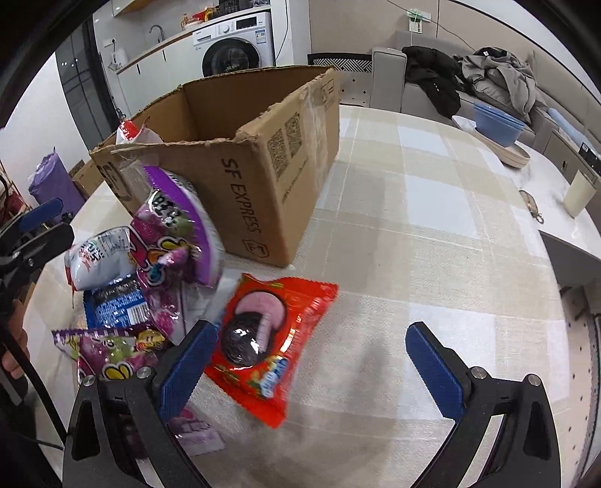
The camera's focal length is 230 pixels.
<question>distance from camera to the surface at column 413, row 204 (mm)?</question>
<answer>216 millimetres</answer>
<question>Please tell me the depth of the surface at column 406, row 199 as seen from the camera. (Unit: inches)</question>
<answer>8.6 inches</answer>
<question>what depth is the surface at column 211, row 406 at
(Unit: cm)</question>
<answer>11.8 centimetres</answer>
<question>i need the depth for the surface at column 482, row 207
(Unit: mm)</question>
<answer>215 millimetres</answer>
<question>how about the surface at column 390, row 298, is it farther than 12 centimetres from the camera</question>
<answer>Yep</answer>
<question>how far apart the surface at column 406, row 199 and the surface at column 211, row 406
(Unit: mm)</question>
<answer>249 millimetres</answer>
